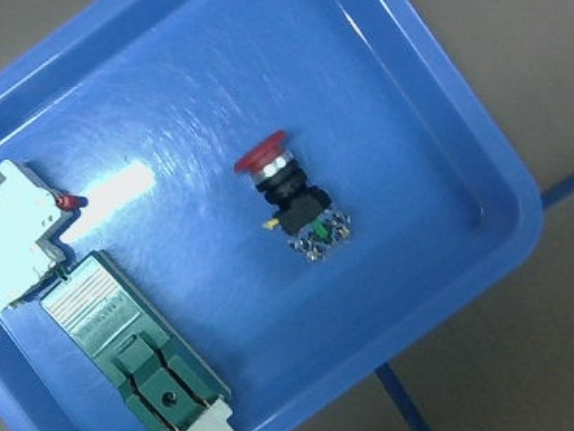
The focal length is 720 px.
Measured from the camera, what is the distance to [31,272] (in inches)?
15.64

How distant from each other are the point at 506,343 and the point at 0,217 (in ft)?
1.043

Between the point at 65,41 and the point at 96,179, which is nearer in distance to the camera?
the point at 65,41

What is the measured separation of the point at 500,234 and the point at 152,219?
0.687 feet

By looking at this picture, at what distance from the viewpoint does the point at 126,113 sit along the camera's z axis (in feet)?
1.439

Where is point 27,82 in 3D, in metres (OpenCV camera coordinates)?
(-0.150, -0.077, 0.407)

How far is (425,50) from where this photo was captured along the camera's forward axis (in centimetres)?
42.7

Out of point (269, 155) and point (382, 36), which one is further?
point (382, 36)

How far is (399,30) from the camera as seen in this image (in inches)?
16.77

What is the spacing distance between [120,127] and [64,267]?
9.2 cm

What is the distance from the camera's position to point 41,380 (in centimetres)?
43.1

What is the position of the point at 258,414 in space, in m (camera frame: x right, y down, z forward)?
(-0.017, 0.119, 0.425)

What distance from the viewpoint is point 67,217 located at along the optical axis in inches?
16.55

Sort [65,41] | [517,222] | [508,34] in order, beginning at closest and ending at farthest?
[65,41] → [517,222] → [508,34]

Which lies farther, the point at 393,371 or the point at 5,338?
the point at 393,371

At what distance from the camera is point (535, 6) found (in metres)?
0.468

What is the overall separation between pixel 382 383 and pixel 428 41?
21.0 centimetres

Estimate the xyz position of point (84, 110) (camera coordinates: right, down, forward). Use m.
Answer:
(-0.124, -0.065, 0.436)

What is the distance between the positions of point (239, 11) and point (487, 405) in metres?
0.292

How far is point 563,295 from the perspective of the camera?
47.0 cm

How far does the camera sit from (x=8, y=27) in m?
0.430

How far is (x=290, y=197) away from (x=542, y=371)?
0.652 feet

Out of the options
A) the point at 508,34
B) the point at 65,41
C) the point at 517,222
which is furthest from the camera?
the point at 508,34
